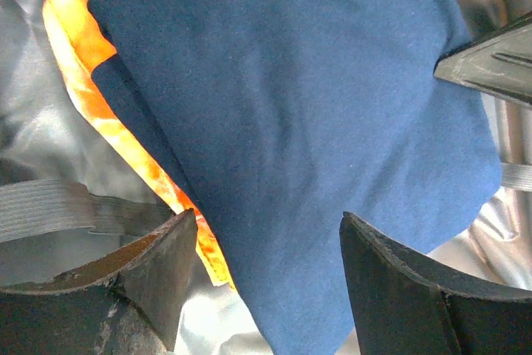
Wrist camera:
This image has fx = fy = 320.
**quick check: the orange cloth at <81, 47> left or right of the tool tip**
left

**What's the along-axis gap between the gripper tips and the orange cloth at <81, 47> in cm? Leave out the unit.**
6.7

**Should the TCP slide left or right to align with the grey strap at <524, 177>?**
right

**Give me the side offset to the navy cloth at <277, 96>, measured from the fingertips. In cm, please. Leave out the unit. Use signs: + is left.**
-0.5

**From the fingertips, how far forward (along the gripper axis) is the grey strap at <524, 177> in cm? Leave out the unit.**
9.6

